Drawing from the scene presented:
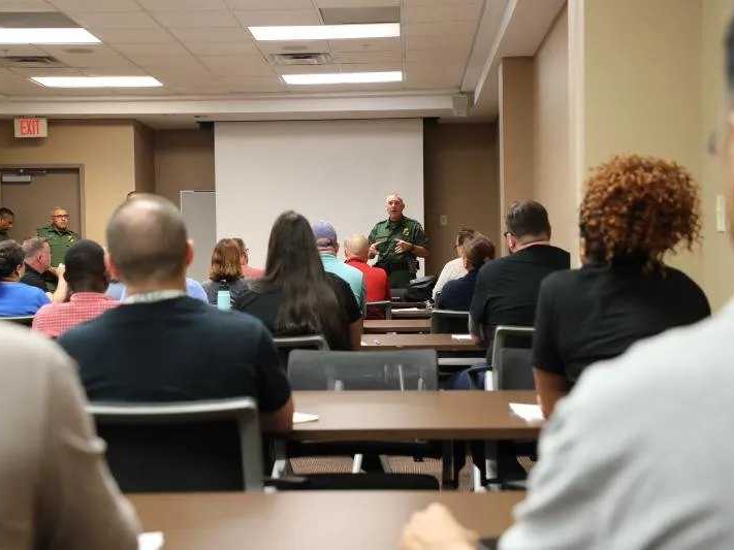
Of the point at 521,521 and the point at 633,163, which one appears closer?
the point at 521,521

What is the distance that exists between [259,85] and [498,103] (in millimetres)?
2987

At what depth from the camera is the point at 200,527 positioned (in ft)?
4.50

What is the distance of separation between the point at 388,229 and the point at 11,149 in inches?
210

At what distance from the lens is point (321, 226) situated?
472cm

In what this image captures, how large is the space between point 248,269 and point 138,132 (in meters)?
5.68

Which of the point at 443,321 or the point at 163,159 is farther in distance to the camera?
the point at 163,159

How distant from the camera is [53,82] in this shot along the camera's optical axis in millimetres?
9298

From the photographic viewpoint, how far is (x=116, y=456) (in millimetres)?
1648

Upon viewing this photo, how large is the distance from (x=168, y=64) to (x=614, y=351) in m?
7.32

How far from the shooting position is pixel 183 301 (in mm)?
1899

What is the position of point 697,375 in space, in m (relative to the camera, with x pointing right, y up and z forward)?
(0.24, -0.07, 0.60)

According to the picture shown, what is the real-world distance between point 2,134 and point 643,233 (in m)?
10.5

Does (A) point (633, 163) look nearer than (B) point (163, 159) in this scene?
Yes

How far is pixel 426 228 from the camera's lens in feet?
38.6

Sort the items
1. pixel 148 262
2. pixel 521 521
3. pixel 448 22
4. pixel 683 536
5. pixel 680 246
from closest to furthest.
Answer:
pixel 683 536
pixel 521 521
pixel 148 262
pixel 680 246
pixel 448 22

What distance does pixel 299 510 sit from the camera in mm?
1453

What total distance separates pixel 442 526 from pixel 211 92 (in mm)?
9590

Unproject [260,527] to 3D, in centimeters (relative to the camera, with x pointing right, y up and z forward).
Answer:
(-18, -43, 137)

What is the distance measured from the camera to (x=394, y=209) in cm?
923

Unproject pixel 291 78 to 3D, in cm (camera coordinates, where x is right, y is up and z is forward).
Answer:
(-87, 226, 938)

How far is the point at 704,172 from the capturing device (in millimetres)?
3958

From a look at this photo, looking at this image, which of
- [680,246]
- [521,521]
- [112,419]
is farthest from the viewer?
[680,246]
